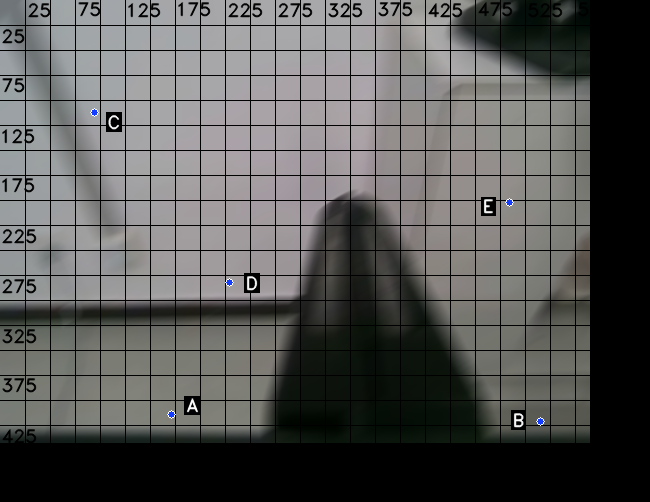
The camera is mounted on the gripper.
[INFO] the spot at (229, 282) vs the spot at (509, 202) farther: The spot at (229, 282).
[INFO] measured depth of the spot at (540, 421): 93 cm.
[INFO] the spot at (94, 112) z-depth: 76 cm.
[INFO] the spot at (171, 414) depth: 97 cm.
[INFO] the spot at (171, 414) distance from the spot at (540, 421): 88 cm.
